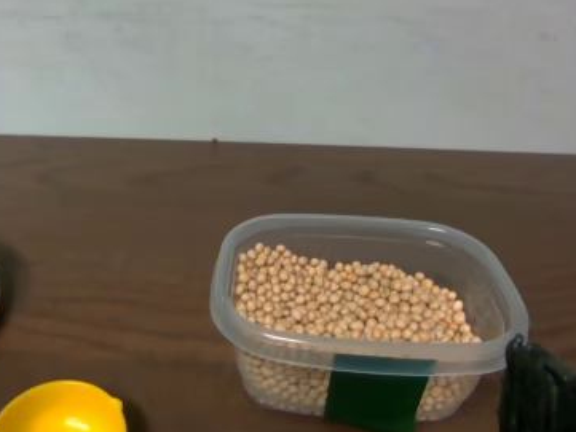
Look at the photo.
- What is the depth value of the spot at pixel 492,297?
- 29.1 centimeters
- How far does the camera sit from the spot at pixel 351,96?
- 58.1 centimeters
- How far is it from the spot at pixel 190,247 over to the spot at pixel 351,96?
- 26.7 centimeters
